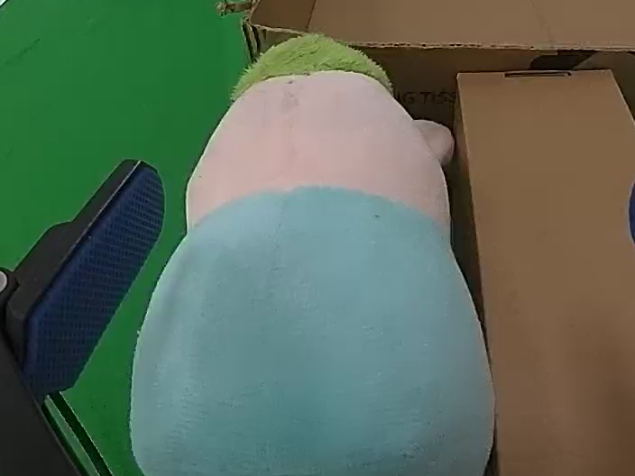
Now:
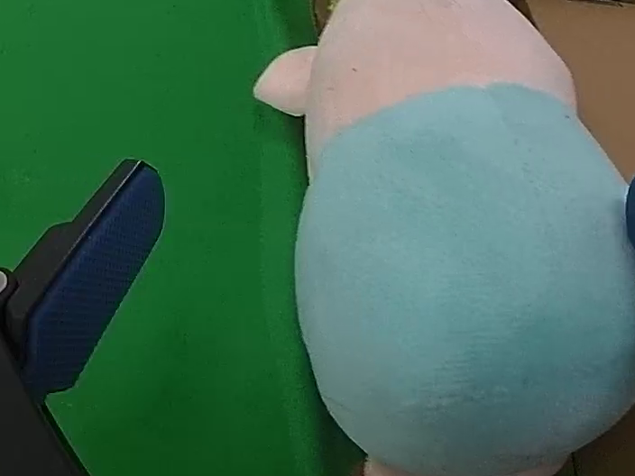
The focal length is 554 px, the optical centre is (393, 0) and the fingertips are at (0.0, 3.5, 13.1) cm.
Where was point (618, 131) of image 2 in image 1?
[530, 217]
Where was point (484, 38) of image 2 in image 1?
[309, 140]
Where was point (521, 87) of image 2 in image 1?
[325, 189]
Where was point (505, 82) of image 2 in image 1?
[309, 185]
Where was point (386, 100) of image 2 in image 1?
[210, 207]
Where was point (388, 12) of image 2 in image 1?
[239, 121]
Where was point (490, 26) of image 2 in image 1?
[323, 127]
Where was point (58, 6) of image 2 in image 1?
[59, 112]
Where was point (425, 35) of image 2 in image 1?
[255, 143]
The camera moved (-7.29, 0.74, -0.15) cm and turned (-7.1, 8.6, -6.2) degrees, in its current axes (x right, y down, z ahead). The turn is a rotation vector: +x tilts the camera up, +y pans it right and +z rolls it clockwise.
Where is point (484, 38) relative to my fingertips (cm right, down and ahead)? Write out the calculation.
In image 1: (309, 140)
Lens distortion: small
With the camera's turn undone = (309, 140) rotated by (7.1, -8.6, 6.2) degrees = (213, 58)
Shift in x = 213 − 484 = -271 px
Pixels from centre = 213 − 393 = -180 px
Depth = (focal length × move right − pixels from centre × move ahead) ÷ shift = (554 × (-7.29) − (-180) × (-0.15)) ÷ (-271) = (-4038.66 − 27) ÷ (-271) = -4065.66 ÷ (-271) = 15.0 cm
Right of the camera = (x − centre x) × depth ÷ focal length = (484 − 393) × 15.0 ÷ 554 = 2.5 cm
Down from the camera = (y − centre y) × depth ÷ focal length = (38 − 0) × 15.0 ÷ 554 = 1.0 cm
Offset = (right, down, depth) − fingertips = (2.5, 1.0, 15.0) − (0.0, 3.5, 13.1) = (2.5, -2.5, 1.9) cm
Between the fingers? no
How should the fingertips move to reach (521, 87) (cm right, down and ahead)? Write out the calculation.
In image 1: (325, 189)
Lens distortion: small
With the camera's turn undone = (325, 189) rotated by (7.1, -8.6, 6.2) degrees = (226, 107)
Shift in x = 226 − 521 = -295 px
Pixels from centre = 226 − 393 = -167 px
Depth = (focal length × move right − pixels from centre × move ahead) ÷ shift = (554 × (-7.29) − (-167) × (-0.15)) ÷ (-295) = (-4038.66 − 25.05) ÷ (-295) = -4063.71 ÷ (-295) = 13.8 cm
Right of the camera = (x − centre x) × depth ÷ focal length = (521 − 393) × 13.8 ÷ 554 = 3.2 cm
Down from the camera = (y − centre y) × depth ÷ focal length = (87 − 0) × 13.8 ÷ 554 = 2.2 cm
Offset = (right, down, depth) − fingertips = (3.2, 2.2, 13.8) − (0.0, 3.5, 13.1) = (3.2, -1.3, 0.7) cm
Between the fingers? maybe
